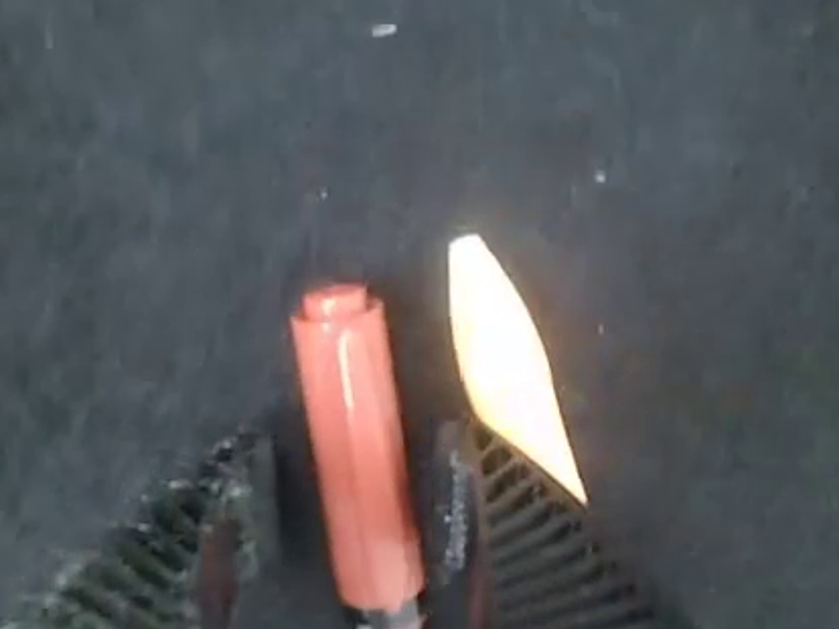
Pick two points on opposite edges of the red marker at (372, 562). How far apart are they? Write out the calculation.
Actual size ≈ 1.2 cm
Edges: (332, 569), (420, 556)
Size in the image = √((420 - 332)² + (569 - 556)²) = 89 px
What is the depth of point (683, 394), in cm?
12.6
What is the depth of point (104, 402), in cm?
11.8
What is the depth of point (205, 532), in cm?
10.4
